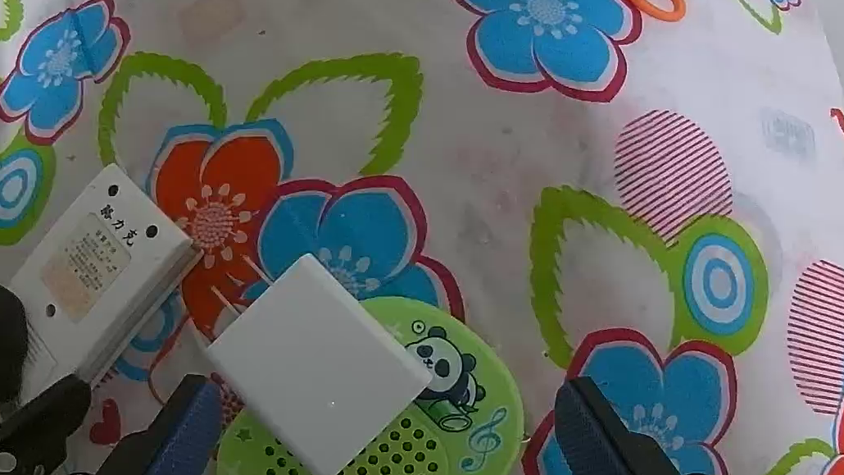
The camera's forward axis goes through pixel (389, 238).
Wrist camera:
Please provide the camera-relative position of the white plug adapter as an (x, y, z) triple in inches, using the convention x right, y up, z backward.
Answer: [-0.6, -1.1, -4.7]
